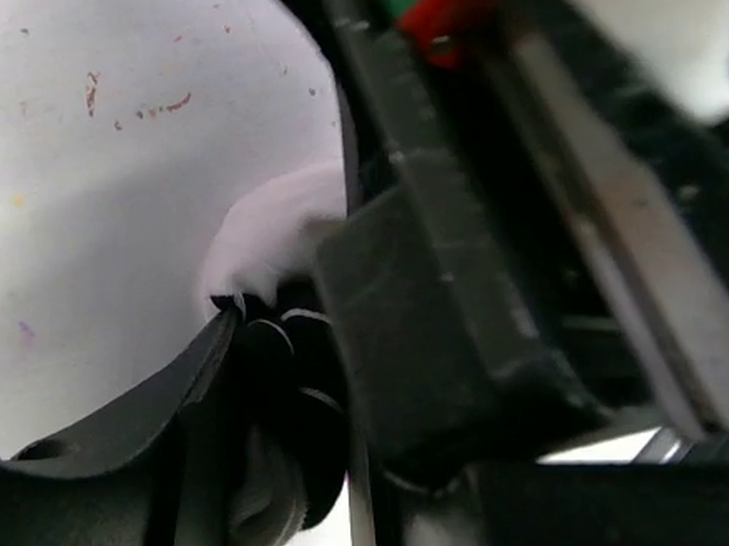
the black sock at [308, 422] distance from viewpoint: 5.0 inches.
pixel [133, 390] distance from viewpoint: 3.8 inches.
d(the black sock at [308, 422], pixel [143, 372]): 1.7 inches.
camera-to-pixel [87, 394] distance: 5.5 inches.
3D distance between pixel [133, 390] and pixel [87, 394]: 2.0 inches.
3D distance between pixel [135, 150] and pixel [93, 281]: 1.2 inches.
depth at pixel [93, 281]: 5.3 inches.
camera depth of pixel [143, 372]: 5.8 inches.
